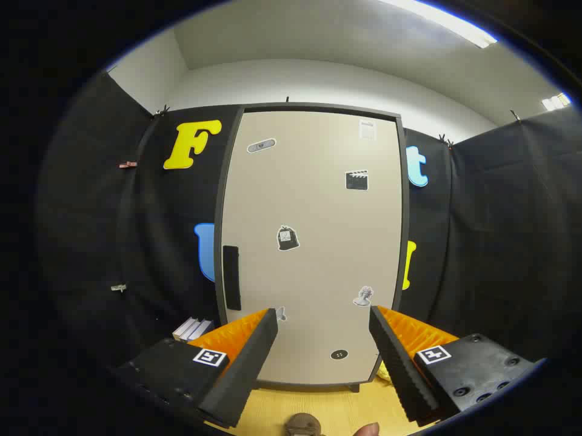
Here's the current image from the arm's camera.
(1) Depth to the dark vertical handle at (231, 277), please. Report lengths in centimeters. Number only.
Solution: 36.0
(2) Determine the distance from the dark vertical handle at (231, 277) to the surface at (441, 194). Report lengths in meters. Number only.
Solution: 1.086
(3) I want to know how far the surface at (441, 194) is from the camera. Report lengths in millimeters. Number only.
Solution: 851
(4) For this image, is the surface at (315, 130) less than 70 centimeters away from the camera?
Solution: yes
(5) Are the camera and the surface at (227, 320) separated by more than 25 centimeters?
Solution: yes
